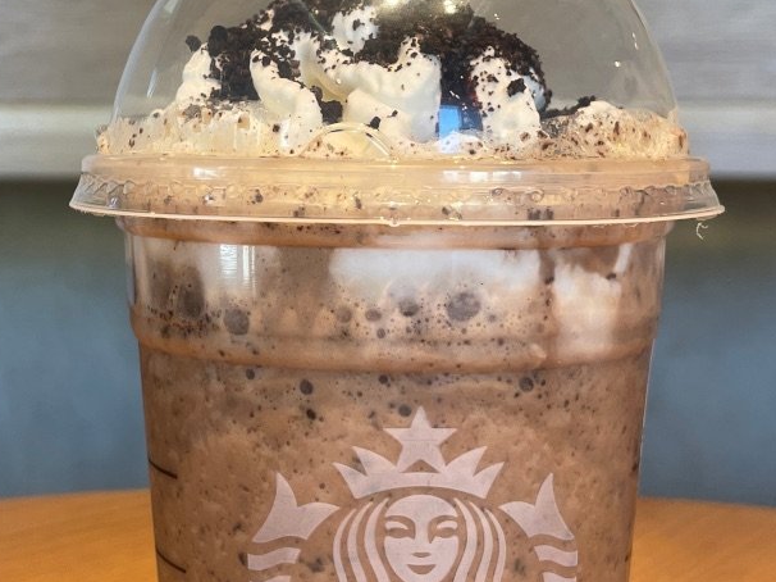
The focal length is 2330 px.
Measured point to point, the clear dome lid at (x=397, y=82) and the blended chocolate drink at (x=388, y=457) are 2 in apart.
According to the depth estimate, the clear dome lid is 14 in from the camera.
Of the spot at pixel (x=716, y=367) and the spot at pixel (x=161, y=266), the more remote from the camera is the spot at pixel (x=716, y=367).
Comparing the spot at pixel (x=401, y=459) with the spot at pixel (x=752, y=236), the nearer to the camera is the spot at pixel (x=401, y=459).
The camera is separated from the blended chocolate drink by 14 in.
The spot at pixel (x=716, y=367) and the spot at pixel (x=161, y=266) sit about 21 in from each other.
